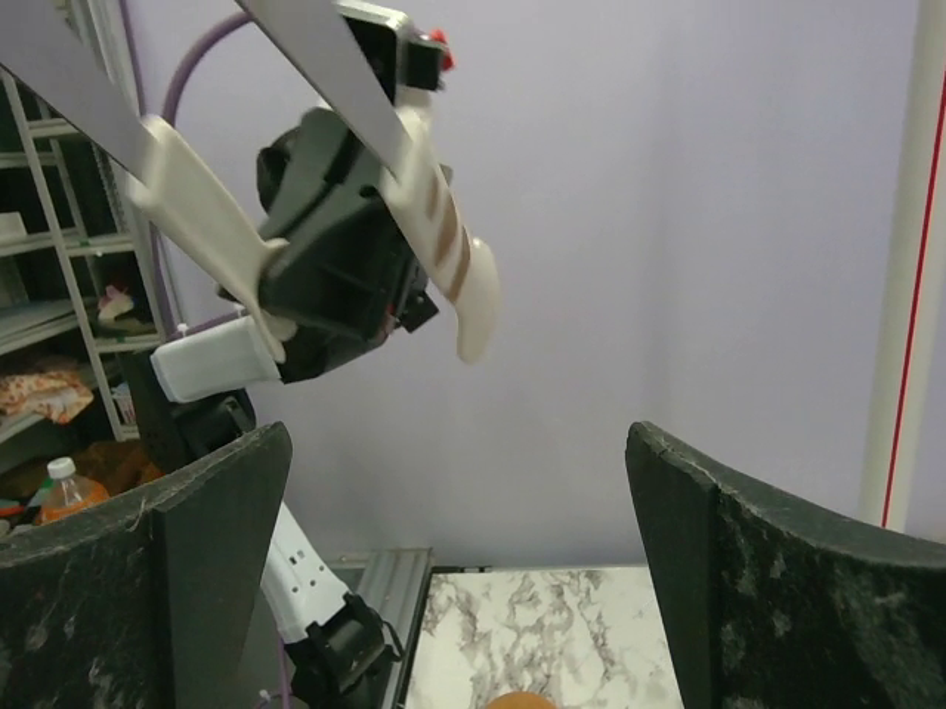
Would the white pipe @ (918, 240) remain out ahead of the end effector after it moves 10 inches forward?
a: Yes b: No
b
Sideways adjustment for the white pipe @ (918, 240)?
a: 8.9 inches right b: 8.9 inches left
a
